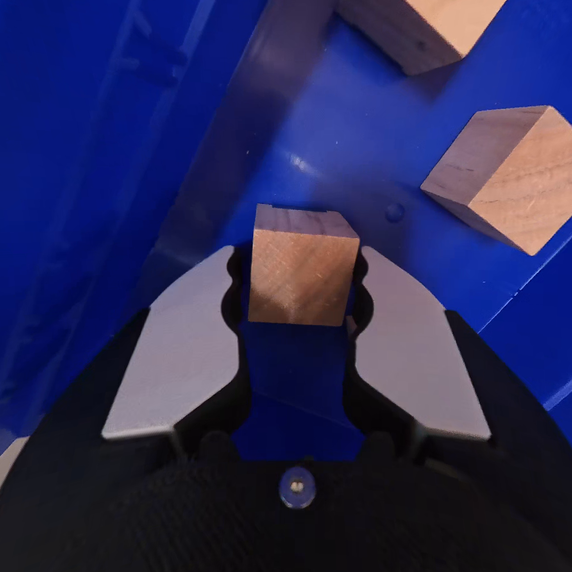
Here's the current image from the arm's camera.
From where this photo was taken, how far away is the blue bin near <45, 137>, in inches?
I'd estimate 2.0 inches.
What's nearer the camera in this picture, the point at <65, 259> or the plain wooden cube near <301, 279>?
That would be the point at <65, 259>.
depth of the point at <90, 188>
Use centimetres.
Its depth is about 7.3 centimetres.
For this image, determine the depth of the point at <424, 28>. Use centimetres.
Its depth is about 8.7 centimetres.
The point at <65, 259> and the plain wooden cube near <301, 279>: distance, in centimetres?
About 7.2 centimetres apart.
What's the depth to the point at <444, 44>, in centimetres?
Its depth is about 8.7 centimetres.
